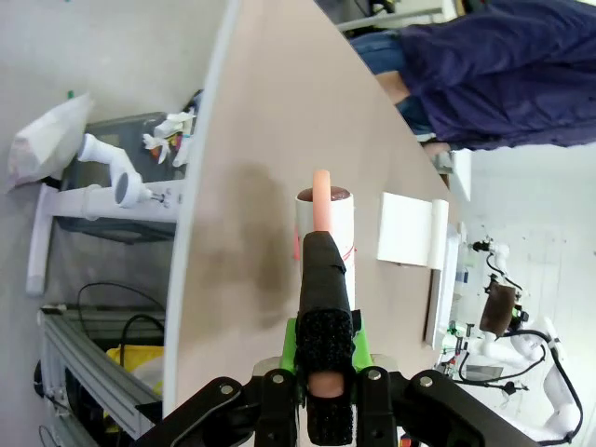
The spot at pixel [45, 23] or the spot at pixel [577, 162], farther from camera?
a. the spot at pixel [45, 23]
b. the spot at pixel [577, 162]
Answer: b
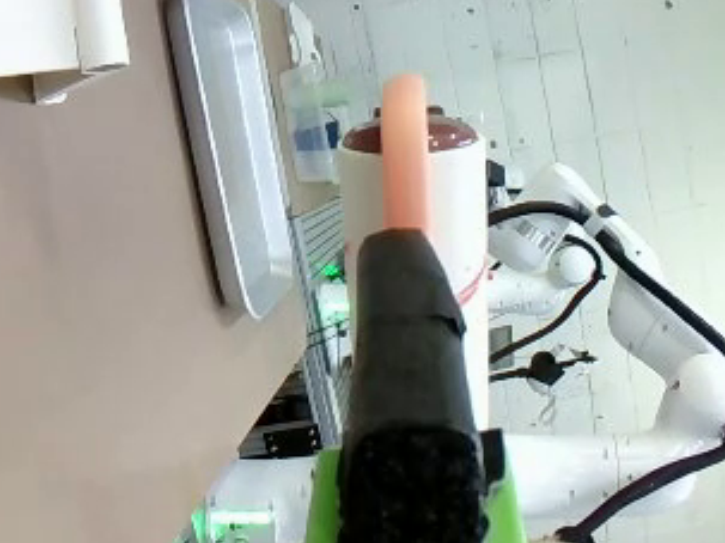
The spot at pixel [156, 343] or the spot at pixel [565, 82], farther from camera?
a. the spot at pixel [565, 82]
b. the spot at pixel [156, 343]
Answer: a
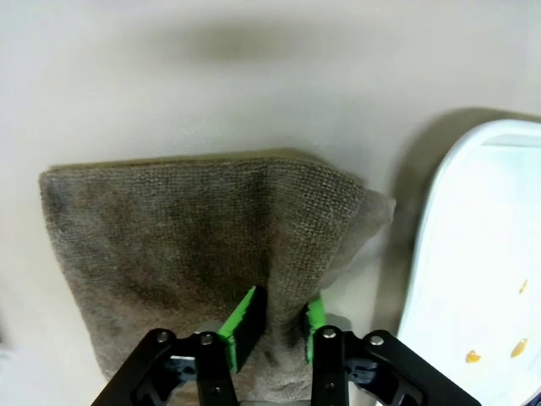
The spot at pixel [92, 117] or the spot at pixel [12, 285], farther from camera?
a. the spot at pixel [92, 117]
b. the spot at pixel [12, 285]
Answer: b
